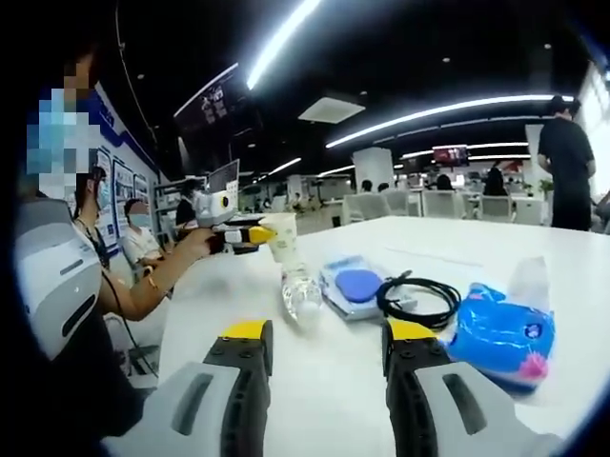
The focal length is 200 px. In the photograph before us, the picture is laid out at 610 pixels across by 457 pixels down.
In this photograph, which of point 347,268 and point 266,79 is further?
point 266,79

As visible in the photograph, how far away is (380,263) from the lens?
47.1cm

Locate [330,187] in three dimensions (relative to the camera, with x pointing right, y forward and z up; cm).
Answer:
(17.4, 519.7, 118.4)

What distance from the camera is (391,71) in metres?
2.308

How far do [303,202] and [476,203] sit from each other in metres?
4.073

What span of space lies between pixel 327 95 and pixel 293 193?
9.567 feet

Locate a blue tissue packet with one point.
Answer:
(500,333)

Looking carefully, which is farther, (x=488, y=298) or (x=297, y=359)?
(x=297, y=359)

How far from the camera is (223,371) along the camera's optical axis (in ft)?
0.181

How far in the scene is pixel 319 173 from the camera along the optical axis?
5.159m

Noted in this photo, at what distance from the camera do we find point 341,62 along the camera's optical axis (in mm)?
2120

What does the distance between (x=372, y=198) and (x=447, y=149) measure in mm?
1950

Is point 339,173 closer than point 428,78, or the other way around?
point 428,78

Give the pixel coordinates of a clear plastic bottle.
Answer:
(301, 293)

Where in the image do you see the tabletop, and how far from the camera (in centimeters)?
[334,381], 15.9 centimeters

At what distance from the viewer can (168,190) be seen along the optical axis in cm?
402.7

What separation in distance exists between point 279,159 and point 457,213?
4490mm

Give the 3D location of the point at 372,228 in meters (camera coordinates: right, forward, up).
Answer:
(0.221, 0.904, 0.015)

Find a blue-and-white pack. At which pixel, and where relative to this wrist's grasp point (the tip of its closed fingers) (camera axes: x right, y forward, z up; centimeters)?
[355, 288], offset (4.2, 20.2, -3.9)

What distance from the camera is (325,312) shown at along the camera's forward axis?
11.48 inches

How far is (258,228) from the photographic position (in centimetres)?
35.9

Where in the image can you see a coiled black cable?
[416,300]
